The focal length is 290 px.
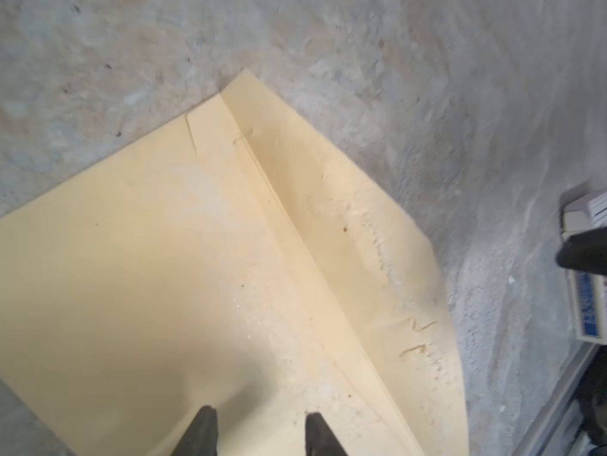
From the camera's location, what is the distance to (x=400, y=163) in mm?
173

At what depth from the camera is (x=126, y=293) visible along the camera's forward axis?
3.55 inches

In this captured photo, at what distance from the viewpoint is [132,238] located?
0.304 feet

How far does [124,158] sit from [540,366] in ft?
1.04

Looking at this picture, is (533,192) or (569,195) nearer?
(533,192)

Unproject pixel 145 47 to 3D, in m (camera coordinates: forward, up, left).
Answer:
(0.103, 0.061, 0.058)

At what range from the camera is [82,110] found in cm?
8.9

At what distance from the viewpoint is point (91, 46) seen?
0.09 meters

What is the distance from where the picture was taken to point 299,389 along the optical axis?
124 millimetres

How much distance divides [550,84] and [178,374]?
33.9cm

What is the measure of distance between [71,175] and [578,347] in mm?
391

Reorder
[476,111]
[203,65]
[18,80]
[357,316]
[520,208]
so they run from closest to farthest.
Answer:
[18,80] < [203,65] < [357,316] < [476,111] < [520,208]

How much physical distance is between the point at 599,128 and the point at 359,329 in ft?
1.10

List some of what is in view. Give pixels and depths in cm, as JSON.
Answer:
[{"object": "envelope", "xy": [139, 271], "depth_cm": 9.3}]

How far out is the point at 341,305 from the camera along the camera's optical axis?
0.458 ft

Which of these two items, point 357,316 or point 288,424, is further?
point 357,316

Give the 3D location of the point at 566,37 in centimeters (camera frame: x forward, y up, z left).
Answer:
(29.6, 14.7, -21.7)

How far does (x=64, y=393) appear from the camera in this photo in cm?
7.8
